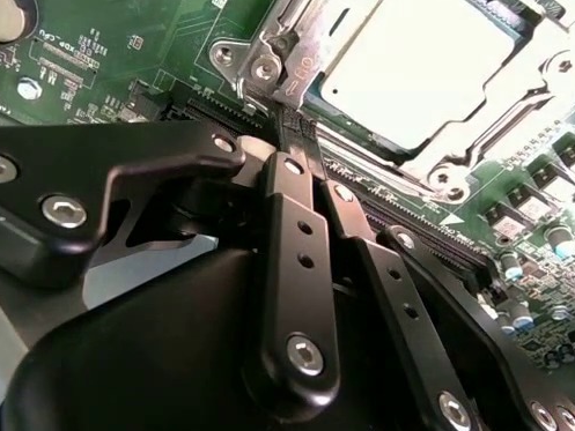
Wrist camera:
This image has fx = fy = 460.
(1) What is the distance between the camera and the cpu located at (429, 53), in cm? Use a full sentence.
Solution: Seen from the camera, the cpu located at (429, 53) lies at a depth of 13.1 cm.
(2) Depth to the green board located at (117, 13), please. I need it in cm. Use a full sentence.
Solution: The distance between the lens and the green board located at (117, 13) is 13.5 cm.
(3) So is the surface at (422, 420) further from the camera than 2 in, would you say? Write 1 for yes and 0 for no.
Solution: 1
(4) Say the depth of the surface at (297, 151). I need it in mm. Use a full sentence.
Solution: In this image, the depth of the surface at (297, 151) is roughly 141 mm.
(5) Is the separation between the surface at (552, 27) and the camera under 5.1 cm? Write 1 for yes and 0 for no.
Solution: 0
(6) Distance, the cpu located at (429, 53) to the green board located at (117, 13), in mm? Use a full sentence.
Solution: The cpu located at (429, 53) and the green board located at (117, 13) are 92 mm apart.
